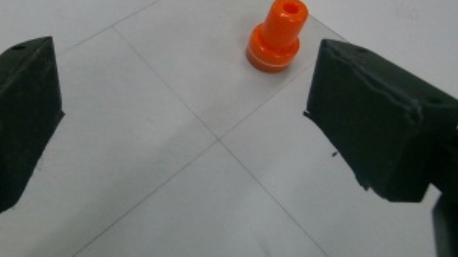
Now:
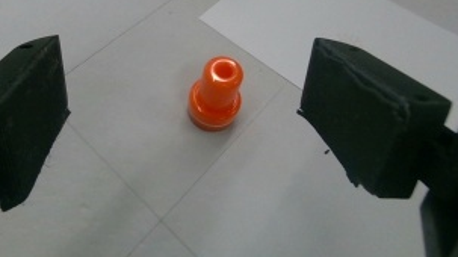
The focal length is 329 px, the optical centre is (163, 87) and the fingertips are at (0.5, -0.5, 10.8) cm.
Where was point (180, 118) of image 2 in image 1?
[239, 59]
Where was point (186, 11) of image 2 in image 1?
out of view
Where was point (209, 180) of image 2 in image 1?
[265, 112]
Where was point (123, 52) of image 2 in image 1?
out of view
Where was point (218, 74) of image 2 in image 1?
[285, 10]
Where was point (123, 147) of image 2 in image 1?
[185, 76]
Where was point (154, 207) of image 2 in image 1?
[213, 128]
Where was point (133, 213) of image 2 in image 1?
[193, 131]
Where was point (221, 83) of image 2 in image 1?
[287, 19]
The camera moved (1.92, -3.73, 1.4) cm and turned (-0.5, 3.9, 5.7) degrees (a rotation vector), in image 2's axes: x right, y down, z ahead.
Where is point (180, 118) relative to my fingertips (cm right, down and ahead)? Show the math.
Match in image 1: (239, 59)
Lens distortion: small
Without the rotation = (239, 59) rotated by (0.5, -3.9, -5.7) degrees = (213, 50)
Shift in y = 50 - 118 = -68 px
Pixels from centre = 50 - 87 = -37 px
Depth = (focal length · move down - pixels from centre · move ahead) / shift = (329 · (-3.73) - (-37) · 1.4) / (-68) = (-1227.17 - (-51.8)) / (-68) = -1175.37 / (-68) = 17.3 cm
Right of the camera = (x - centre x) · depth / focal length = (180 - 163) · 17.3 / 329 = 0.9 cm
Down from the camera = (y - centre y) · depth / focal length = (118 - 87) · 17.3 / 329 = 1.6 cm
From the fingertips = (right, down, depth) - fingertips = (0.9, 1.6, 17.3) - (0.5, -0.5, 10.8) = (0.4, 2.1, 6.5) cm
Between the fingers? no
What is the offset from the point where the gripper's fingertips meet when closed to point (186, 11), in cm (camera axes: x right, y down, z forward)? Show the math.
Match in image 1: out of view, so can't triangulate
Depth by eye ≈ 21.3 cm
Right of the camera = (x - centre x) · depth / focal length = (186 - 163) · 21.3 / 329 = 1.5 cm
Down from the camera = (y - centre y) · depth / focal length = (11 - 87) · 21.3 / 329 = -4.9 cm
From the fingertips = (right, down, depth) - fingertips = (1.5, -4.9, 21.3) - (0.5, -0.5, 10.8) = (1.0, -4.4, 10.5) cm
Between the fingers? no
